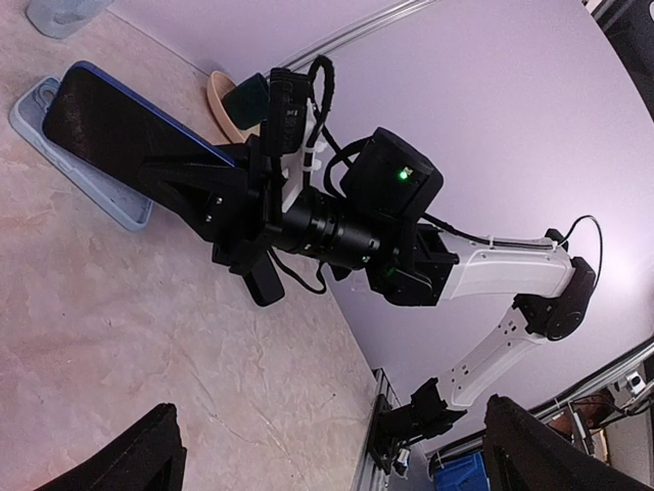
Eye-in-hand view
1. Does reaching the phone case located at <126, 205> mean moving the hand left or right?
left
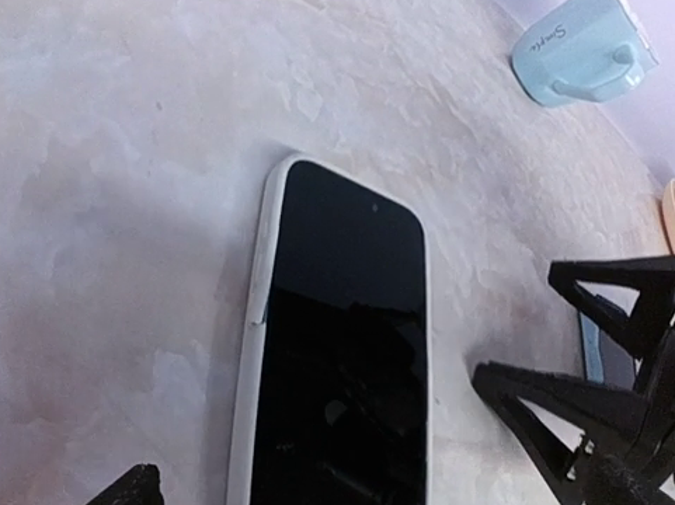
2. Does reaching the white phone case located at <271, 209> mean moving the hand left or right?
left
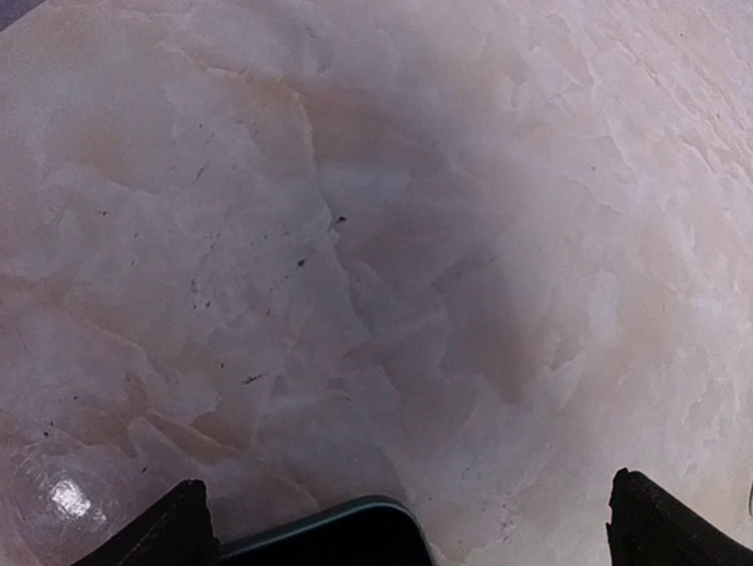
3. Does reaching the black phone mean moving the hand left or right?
left
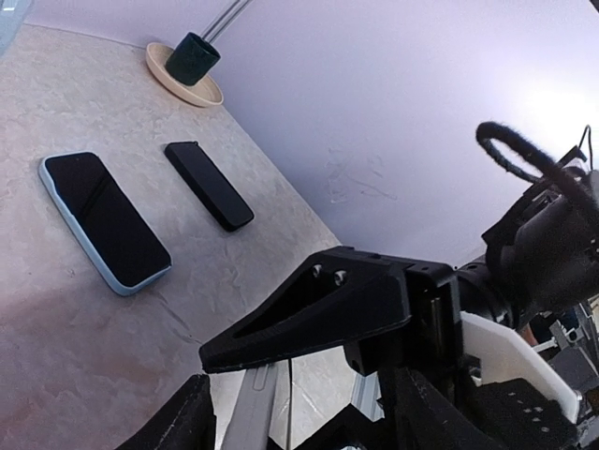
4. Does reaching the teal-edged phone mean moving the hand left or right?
left
